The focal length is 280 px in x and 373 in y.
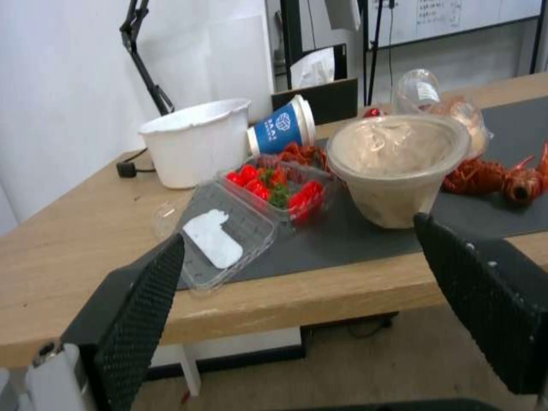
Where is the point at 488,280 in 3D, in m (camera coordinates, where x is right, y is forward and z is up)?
(0.058, 0.076, -0.015)

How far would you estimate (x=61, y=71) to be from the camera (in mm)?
773

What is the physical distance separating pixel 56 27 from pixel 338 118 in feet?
2.555

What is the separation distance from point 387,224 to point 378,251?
0.100 ft

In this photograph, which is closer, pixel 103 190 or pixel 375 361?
pixel 103 190

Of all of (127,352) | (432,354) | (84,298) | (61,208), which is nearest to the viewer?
(127,352)

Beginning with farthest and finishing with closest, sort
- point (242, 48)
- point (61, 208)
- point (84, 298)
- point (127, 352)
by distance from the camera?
point (242, 48)
point (61, 208)
point (84, 298)
point (127, 352)

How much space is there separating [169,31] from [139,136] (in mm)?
251

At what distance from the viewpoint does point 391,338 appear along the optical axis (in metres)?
1.105

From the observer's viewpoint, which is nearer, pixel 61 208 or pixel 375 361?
pixel 61 208

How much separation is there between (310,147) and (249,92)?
1.111ft

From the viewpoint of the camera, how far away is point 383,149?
0.370 metres

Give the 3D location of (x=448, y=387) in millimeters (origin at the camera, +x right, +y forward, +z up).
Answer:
(571, 925, -450)

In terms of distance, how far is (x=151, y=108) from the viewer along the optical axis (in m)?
0.813

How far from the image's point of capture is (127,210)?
1.525ft

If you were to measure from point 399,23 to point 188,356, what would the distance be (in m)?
2.438

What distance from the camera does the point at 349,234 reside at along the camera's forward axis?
0.298m

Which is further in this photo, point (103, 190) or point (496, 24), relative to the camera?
point (496, 24)

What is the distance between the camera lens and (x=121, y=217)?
44.6 centimetres

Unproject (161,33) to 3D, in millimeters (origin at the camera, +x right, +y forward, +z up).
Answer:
(-312, 750, 353)

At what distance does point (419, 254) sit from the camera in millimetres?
253

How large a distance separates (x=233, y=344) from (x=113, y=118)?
0.725 m

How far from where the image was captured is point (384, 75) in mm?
2711
